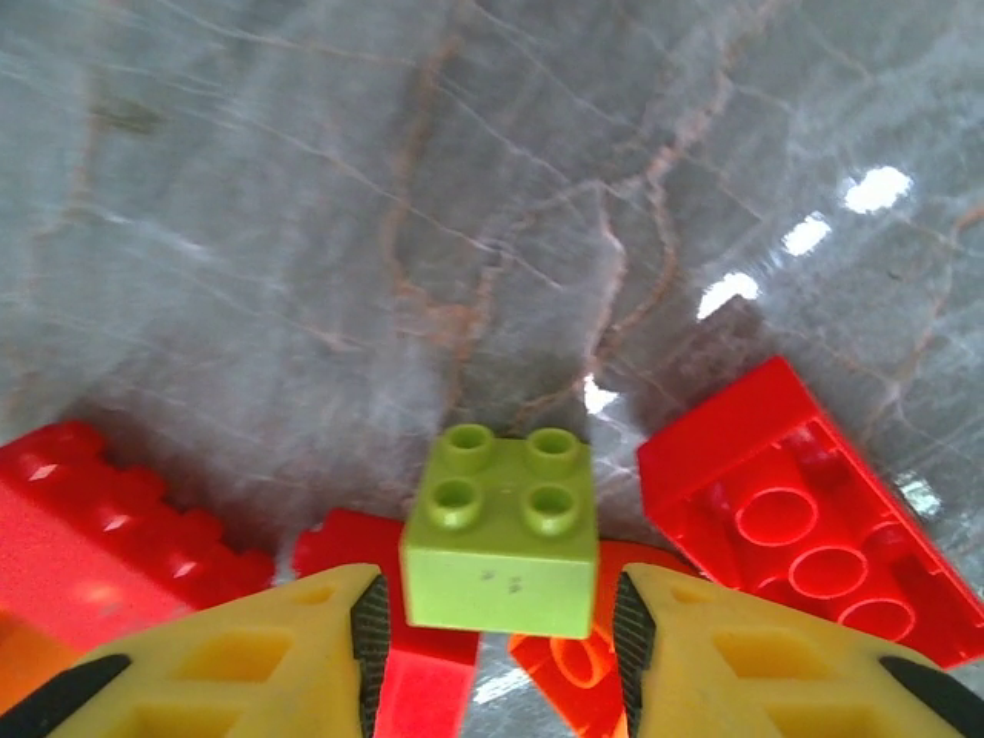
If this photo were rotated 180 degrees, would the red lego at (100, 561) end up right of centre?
yes
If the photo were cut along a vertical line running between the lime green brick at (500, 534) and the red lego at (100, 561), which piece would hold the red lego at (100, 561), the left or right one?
left
